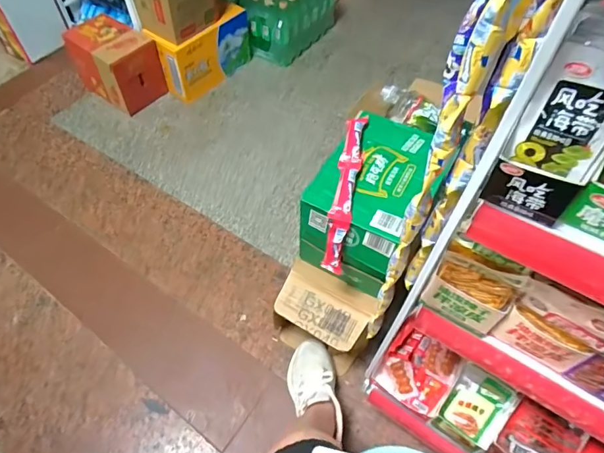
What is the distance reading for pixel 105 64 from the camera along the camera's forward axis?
131.4 cm

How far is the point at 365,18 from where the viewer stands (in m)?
1.742

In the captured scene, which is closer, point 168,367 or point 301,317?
point 301,317

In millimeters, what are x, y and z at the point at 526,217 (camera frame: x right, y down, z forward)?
(218, -9, 437)

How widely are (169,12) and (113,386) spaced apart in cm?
110.2

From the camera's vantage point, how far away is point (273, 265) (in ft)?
3.710

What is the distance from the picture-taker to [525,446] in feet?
2.341

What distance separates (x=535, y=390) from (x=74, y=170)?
1.358m

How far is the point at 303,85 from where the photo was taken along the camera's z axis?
5.148 feet

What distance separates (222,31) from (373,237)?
107.1 centimetres

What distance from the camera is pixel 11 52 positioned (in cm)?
166.5

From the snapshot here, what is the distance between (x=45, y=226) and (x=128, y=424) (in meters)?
0.588

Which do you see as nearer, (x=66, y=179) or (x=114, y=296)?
(x=114, y=296)

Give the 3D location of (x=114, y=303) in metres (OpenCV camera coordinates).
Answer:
(-0.497, 0.205, 1.062)

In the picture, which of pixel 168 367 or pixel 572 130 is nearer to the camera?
pixel 572 130

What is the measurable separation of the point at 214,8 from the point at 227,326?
3.435 feet

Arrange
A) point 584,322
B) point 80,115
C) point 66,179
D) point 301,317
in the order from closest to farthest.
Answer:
point 584,322 → point 301,317 → point 66,179 → point 80,115

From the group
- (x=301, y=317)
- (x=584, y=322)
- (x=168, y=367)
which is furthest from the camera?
(x=168, y=367)

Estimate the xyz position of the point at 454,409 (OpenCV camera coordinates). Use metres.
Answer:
(0.279, 0.341, 0.820)

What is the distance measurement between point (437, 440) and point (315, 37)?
1.453 meters

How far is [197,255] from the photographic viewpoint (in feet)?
3.789

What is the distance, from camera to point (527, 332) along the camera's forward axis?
22.36 inches

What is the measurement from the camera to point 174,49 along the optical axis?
53.32 inches
